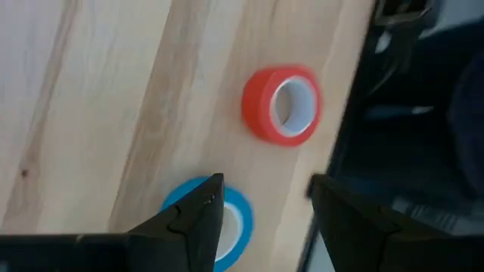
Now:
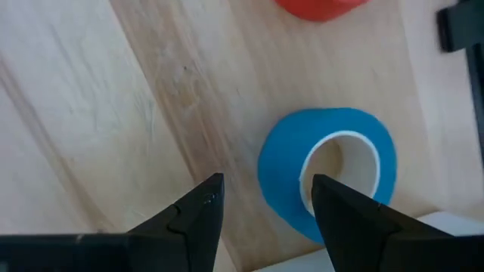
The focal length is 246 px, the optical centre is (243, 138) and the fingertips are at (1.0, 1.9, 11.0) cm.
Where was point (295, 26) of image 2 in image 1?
[243, 131]
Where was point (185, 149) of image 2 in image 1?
[133, 152]
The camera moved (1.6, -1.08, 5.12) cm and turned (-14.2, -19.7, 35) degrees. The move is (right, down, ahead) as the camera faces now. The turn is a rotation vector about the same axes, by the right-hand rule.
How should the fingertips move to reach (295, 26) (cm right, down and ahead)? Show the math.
In image 1: (243, 131)
Lens distortion: small, but the shift is too small to rely on once the turn is undone
Depth by eye ≈ 11.9 cm
Right of the camera = (x - centre x) · depth / focal length = (295 - 243) · 11.9 / 246 = 2.5 cm
Down from the camera = (y - centre y) · depth / focal length = (26 - 138) · 11.9 / 246 = -5.4 cm
From the fingertips = (right, down, depth) - fingertips = (2.5, -5.4, 11.9) - (1.0, 1.9, 11.0) = (1.5, -7.3, 0.9) cm
Would the fingertips close on that exact spot? no
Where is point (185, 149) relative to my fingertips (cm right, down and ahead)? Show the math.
In image 1: (133, 152)
Lens distortion: small
Corrected for the turn = (133, 152) rotated by (14.2, 19.7, -35) degrees = (228, 127)
Shift in x = 228 - 185 = 43 px
Pixels from centre = 228 - 243 = -15 px
Depth = (focal length · move right - pixels from centre · move ahead) / shift = (246 · 1.6 - (-15) · 5.12) / 43 = (393.6 - (-76.8)) / 43 = 470.4 / 43 = 10.9 cm
Right of the camera = (x - centre x) · depth / focal length = (185 - 243) · 10.9 / 246 = -2.6 cm
Down from the camera = (y - centre y) · depth / focal length = (149 - 138) · 10.9 / 246 = 0.5 cm
From the fingertips = (right, down, depth) - fingertips = (-2.6, 0.5, 10.9) - (1.0, 1.9, 11.0) = (-3.6, -1.4, -0.1) cm
Would the fingertips close on that exact spot? maybe
